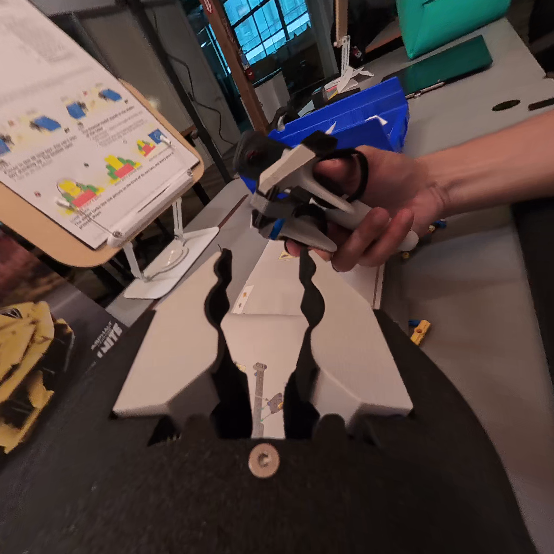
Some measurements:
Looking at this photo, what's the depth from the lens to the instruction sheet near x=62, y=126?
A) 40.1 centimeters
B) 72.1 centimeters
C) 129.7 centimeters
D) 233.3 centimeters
A
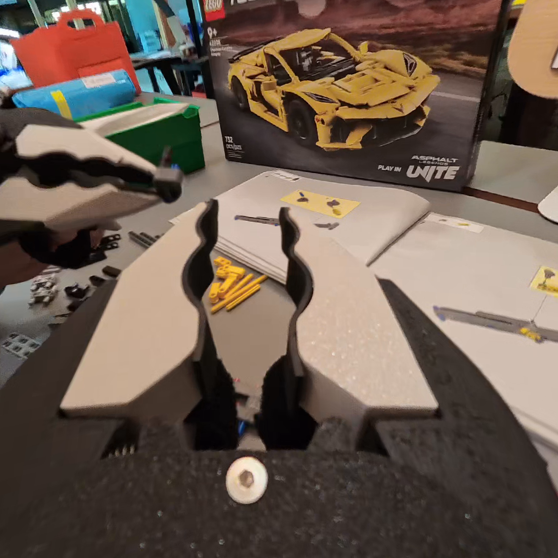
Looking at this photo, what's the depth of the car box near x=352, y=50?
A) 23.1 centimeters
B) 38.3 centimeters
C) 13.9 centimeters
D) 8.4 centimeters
B
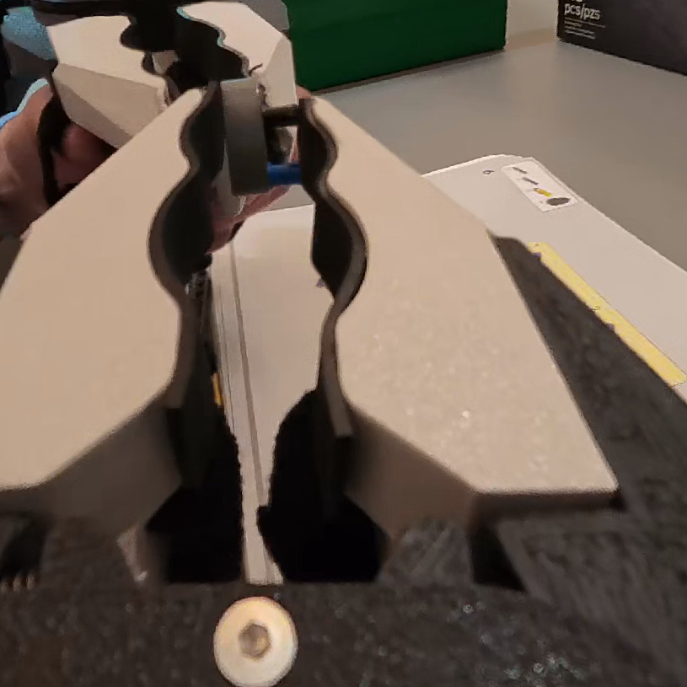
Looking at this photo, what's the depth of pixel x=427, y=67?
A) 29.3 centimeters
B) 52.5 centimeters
B
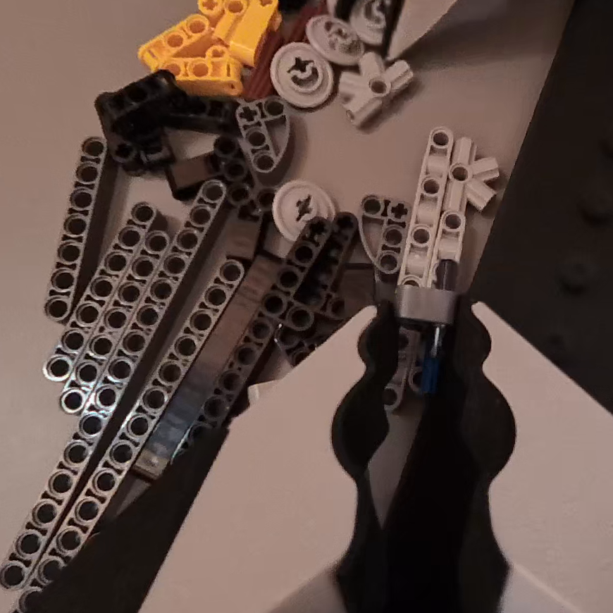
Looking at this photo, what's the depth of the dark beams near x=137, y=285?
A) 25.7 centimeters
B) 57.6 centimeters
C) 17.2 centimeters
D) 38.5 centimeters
C
